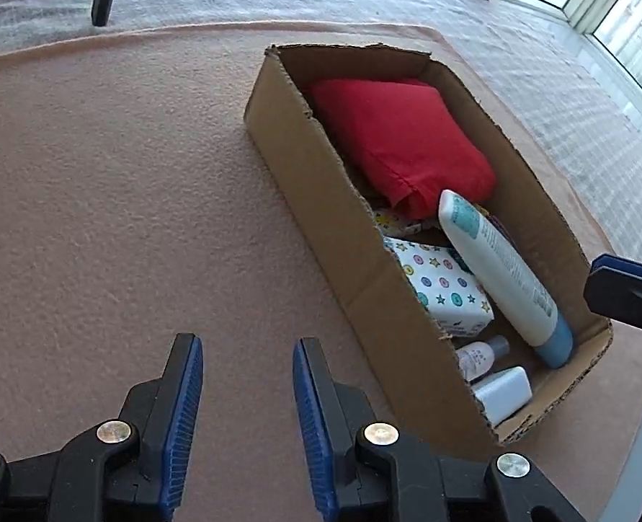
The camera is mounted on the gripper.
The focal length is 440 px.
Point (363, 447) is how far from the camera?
7.6 cm

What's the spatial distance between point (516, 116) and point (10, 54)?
53.9 cm

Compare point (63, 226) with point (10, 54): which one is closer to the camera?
point (63, 226)

